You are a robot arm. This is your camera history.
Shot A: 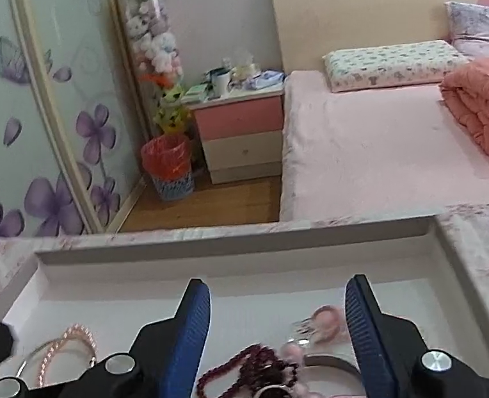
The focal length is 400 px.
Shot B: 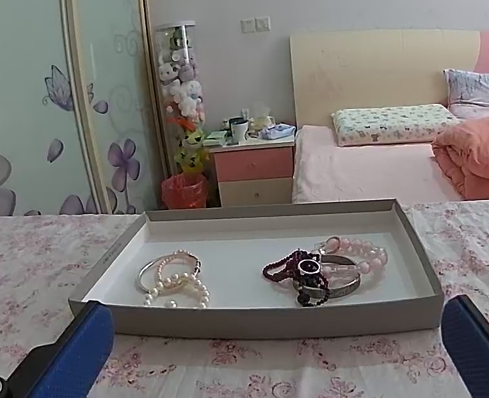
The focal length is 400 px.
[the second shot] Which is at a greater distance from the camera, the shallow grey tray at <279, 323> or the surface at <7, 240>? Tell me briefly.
The surface at <7, 240> is the farther one.

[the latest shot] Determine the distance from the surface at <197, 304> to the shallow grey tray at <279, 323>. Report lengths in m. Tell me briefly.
Looks like 0.10 m.

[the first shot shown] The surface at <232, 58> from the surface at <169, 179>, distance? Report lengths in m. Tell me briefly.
About 0.76 m apart.

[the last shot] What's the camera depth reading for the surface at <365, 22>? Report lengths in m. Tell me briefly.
Depth: 2.13 m.

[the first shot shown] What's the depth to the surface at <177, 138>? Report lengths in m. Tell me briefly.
Roughly 2.08 m from the viewpoint.

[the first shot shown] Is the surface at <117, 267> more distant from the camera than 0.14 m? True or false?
true

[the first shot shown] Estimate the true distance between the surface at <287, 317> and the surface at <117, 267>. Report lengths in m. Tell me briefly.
Approximately 0.14 m.

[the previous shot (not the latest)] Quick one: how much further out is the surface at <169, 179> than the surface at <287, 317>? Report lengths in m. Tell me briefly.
Roughly 1.76 m.

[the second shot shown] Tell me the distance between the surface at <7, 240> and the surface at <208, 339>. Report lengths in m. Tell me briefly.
About 0.44 m apart.

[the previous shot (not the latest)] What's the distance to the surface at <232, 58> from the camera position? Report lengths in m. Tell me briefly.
It's 2.13 m away.

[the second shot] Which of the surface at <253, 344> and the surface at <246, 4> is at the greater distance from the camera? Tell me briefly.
It's the surface at <246, 4>.

